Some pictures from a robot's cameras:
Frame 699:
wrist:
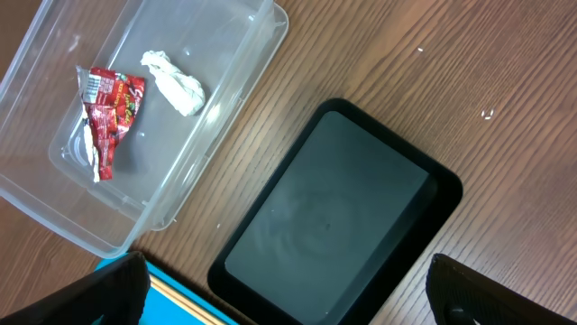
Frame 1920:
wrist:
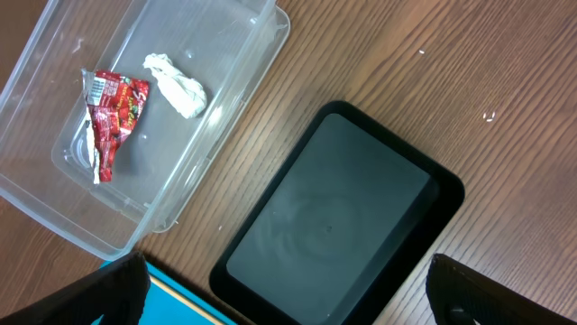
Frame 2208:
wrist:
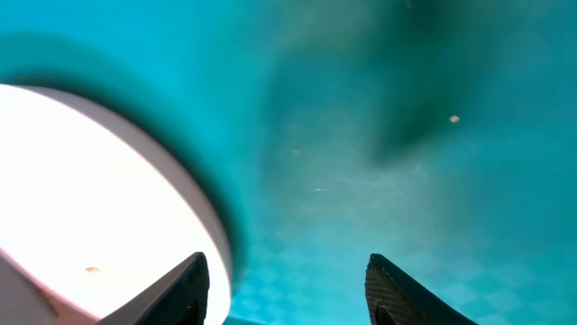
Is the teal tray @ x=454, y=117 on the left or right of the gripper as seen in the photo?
right
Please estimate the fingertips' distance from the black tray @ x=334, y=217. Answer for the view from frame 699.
approx. 11.0 inches
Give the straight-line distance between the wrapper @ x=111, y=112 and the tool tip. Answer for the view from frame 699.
approx. 13.4 inches
